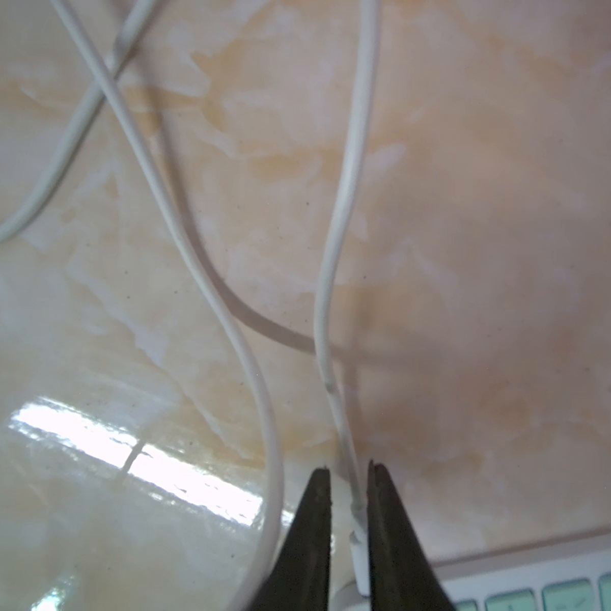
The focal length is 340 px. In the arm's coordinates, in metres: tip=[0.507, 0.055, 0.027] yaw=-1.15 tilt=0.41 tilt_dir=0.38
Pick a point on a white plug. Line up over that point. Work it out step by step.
White plug: pixel (359, 550)
Going straight down, the gripper lands at: (348, 469)
Offset right in the image: about 0.004 m
Offset up in the image: about -0.024 m
Image right, in the arm's axes = (cos(yaw), sin(yaw)) = (cos(-1.15), sin(-1.15)) = (0.408, -0.913)
Image up, in the arm's axes = (-sin(yaw), cos(yaw)) = (0.913, 0.408)
Move = offset right * image right + offset up * image up = 0.004 * (0.408, -0.913) + (-0.024) * (0.913, 0.408) = (-0.020, -0.013) m
Goal = tip + move = (0.507, 0.055) + (-0.020, -0.013) = (0.487, 0.042) m
Distance to move = sqrt((-0.020)^2 + (-0.013)^2) = 0.024 m
Lined up to begin with (within 0.02 m)? 0.024 >= 0.02, so no
